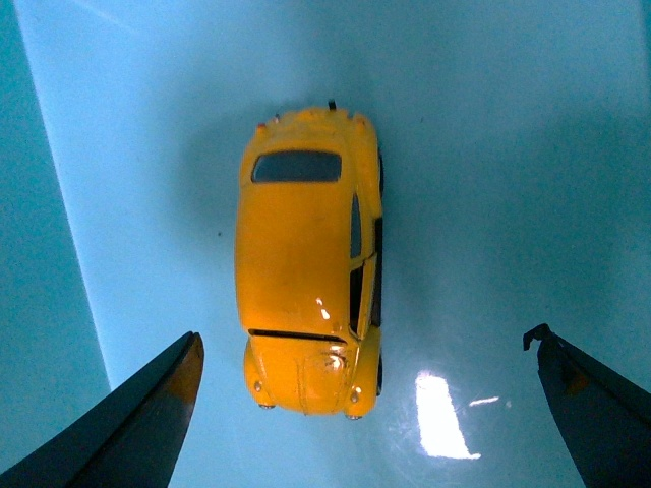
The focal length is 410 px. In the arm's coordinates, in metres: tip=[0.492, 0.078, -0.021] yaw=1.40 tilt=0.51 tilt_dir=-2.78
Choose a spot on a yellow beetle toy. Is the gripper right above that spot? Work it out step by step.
Yellow beetle toy: at (307, 259)
Spot straight below the gripper: (371, 318)
Error right in the picture ≈ -0.016 m
Error up in the picture ≈ 0.017 m
Picture right, in the arm's axes = (cos(yaw), sin(yaw)) = (cos(1.40), sin(1.40)) = (0.170, 0.985)
Picture up, in the arm's axes = (-sin(yaw), cos(yaw)) = (-0.985, 0.170)
Move = error right × picture right + error up × picture up = -0.016 × (0.170, 0.985) + 0.017 × (-0.985, 0.170) = (-0.019, -0.013) m
Goal = tip + move = (0.492, 0.078) + (-0.019, -0.013) = (0.473, 0.065) m
Distance to move = √((-0.019)² + (-0.013)²) = 0.023 m
Lined up (within 0.02 m)? 0.023 ≥ 0.02, so no
